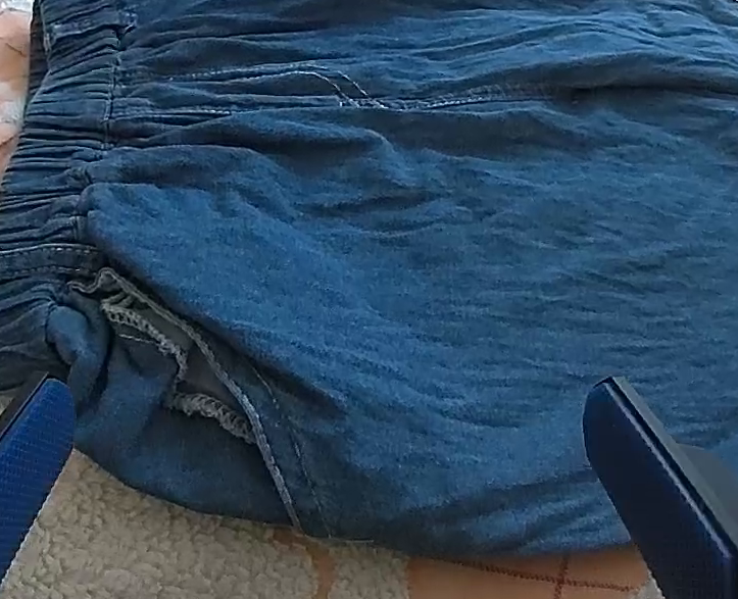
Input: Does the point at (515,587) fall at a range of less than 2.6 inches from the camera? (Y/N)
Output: N
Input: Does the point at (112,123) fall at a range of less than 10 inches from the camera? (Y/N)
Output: Y
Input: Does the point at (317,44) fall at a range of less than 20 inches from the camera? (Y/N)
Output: Y
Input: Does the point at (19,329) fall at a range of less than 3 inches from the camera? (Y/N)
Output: N
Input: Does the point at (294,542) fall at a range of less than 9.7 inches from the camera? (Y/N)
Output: Y
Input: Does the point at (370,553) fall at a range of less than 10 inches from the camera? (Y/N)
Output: Y
